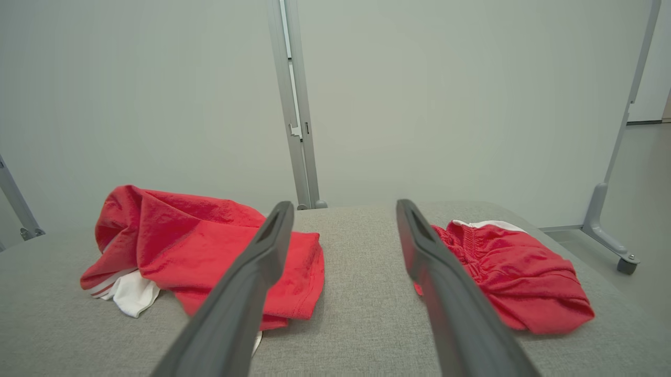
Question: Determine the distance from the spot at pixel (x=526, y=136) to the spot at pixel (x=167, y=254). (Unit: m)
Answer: 0.958 meters

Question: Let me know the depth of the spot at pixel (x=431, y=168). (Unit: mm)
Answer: 827 millimeters

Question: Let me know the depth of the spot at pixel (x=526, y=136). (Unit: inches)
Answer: 30.9 inches

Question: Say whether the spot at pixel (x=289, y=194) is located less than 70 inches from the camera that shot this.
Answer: yes

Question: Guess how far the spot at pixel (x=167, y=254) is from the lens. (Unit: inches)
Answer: 13.1 inches

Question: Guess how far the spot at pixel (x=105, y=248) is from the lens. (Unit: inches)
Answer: 13.4 inches

